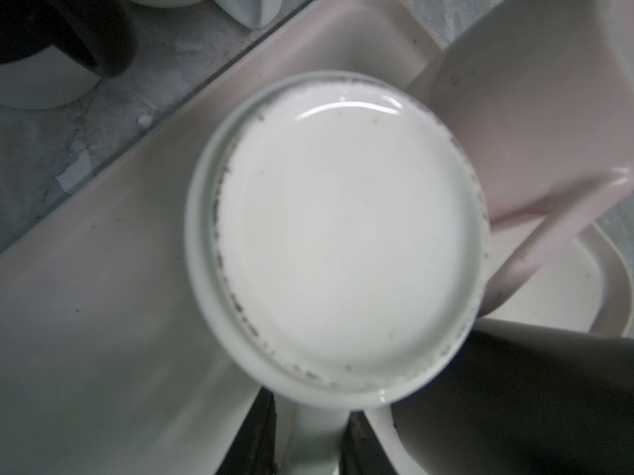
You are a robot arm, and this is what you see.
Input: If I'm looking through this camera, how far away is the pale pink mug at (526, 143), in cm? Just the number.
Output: 7.9
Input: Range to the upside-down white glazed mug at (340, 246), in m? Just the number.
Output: 0.060
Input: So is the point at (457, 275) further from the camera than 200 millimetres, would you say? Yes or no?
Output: No.
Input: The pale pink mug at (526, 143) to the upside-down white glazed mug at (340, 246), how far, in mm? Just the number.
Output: 63
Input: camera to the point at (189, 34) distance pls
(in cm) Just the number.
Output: 14.6
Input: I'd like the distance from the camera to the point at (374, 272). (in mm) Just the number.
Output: 62
